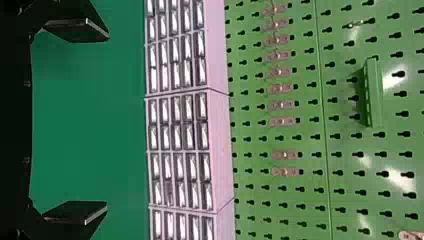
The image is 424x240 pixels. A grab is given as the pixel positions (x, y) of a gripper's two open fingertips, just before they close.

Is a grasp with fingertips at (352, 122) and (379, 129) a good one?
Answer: No

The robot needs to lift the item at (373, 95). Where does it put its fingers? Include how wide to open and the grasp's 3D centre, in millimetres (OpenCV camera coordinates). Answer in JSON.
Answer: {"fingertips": [[360, 95], [381, 93]], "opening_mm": 41, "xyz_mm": [381, -66, 516]}

